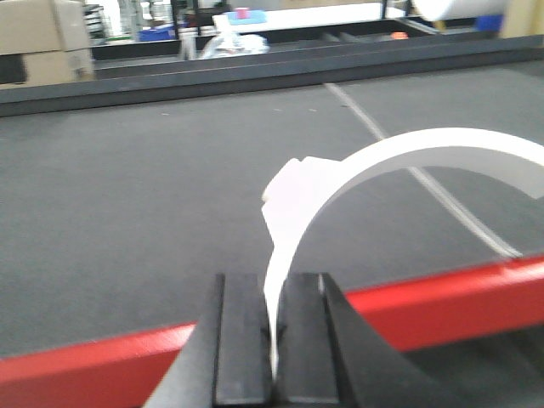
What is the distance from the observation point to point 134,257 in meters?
0.615

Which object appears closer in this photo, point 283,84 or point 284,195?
point 284,195

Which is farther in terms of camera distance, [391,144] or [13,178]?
[13,178]

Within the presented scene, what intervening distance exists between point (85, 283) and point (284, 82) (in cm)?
96.4

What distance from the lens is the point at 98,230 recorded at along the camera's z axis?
689 mm

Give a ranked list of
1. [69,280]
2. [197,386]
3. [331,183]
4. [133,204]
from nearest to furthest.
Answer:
[197,386] < [331,183] < [69,280] < [133,204]

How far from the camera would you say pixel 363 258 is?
570mm

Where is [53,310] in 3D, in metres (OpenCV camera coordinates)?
(-0.274, 0.148, 0.527)

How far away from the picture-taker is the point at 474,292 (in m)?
0.494

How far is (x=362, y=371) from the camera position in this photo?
0.078 metres

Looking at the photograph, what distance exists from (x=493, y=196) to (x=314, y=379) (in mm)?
724

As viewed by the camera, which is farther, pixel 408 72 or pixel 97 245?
pixel 408 72

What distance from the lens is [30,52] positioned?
1311 mm

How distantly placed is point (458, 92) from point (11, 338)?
3.958 ft

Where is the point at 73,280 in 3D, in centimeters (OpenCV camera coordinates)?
(-27.4, 12.1, 57.8)

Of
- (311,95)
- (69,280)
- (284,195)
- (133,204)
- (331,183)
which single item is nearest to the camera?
(331,183)

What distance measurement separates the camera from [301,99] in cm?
124.5

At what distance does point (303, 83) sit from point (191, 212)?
0.794 metres

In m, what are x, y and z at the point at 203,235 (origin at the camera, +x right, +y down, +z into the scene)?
(-0.110, 0.068, 0.657)

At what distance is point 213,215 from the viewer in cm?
70.9

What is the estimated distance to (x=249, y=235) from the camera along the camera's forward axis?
64.5cm

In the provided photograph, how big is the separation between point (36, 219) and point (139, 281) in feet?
0.976

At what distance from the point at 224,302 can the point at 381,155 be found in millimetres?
80
